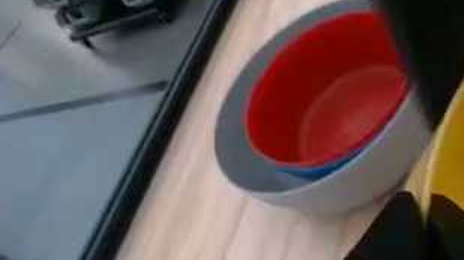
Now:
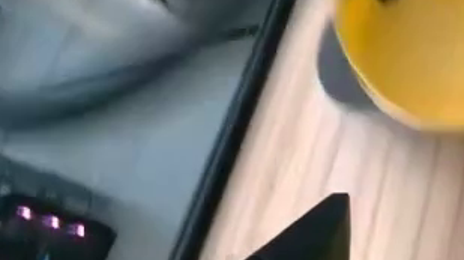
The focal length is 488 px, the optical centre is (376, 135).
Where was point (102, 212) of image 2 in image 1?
out of view
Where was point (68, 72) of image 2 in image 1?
out of view
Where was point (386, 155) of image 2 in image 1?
[285, 233]
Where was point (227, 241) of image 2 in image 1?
out of view
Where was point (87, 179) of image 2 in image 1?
out of view
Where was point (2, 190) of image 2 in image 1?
out of view
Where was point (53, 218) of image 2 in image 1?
out of view
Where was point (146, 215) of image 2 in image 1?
out of view
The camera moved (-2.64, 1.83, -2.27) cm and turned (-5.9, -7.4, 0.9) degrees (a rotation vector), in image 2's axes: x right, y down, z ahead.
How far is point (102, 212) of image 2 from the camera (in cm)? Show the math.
In image 1: out of view, so can't triangulate
Depth by eye ~ 258.4 cm
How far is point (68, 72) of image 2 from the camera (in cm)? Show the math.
In image 1: out of view, so can't triangulate
Depth by eye ~ 398.6 cm
